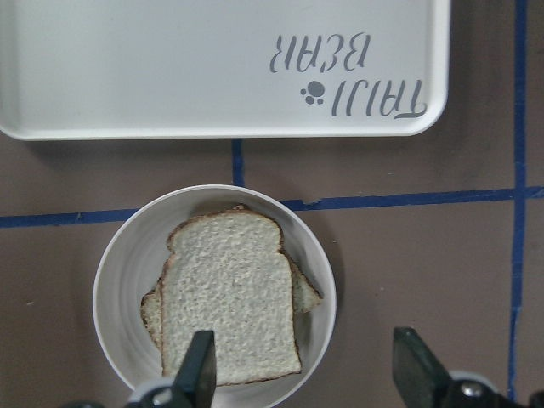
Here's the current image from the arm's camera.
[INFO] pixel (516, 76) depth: 13 inches
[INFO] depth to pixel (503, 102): 13 inches
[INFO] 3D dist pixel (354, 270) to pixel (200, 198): 6 inches
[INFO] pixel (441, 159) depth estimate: 13 inches
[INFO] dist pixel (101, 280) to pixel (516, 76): 15 inches
